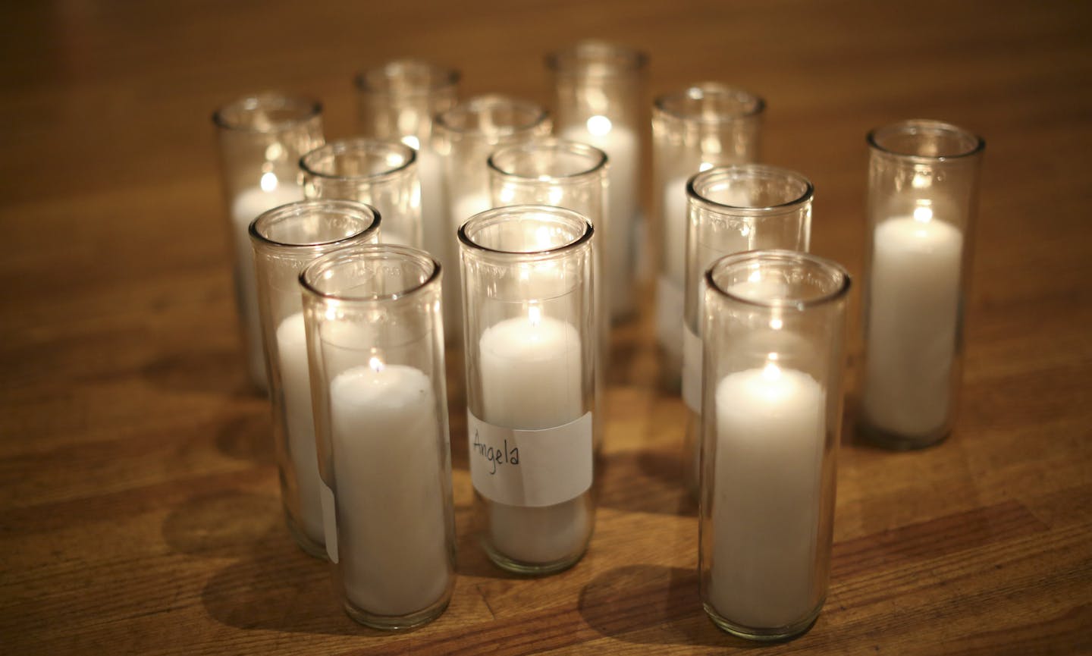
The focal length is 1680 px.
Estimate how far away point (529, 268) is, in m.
0.82
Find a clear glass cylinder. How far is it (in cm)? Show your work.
Pixel: (770, 440)
Endpoints: (760, 636), (776, 250)
Apparent size = sqrt((776 - 760)^2 + (636 - 250)^2) = 386 px
True size: about 17.9 cm
Distance = focal length * true size / apparent size = 1680 * 17.9 / 386 = 77.9 cm
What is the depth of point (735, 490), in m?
0.78
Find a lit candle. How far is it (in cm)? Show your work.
Pixel: (766, 496)
Endpoints: (759, 624), (772, 360)
Apparent size = sqrt((772 - 759)^2 + (624 - 360)^2) = 264 px
True size: about 12.3 cm
Distance = focal length * true size / apparent size = 1680 * 12.3 / 264 = 78.3 cm
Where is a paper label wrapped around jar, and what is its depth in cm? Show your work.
Pixel: (531, 462)
Endpoints: (471, 461), (591, 462)
Apparent size = sqrt((591 - 471)^2 + (462 - 461)^2) = 120 px
True size: about 6.0 cm
Distance = focal length * true size / apparent size = 1680 * 6.0 / 120 = 84.0 cm
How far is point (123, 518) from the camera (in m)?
0.91
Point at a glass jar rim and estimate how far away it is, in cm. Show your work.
Pixel: (779, 258)
Endpoints: (705, 272), (851, 283)
Apparent size = sqrt((851 - 705)^2 + (283 - 272)^2) = 146 px
True size: about 6.8 cm
Distance = focal length * true size / apparent size = 1680 * 6.8 / 146 = 78.2 cm
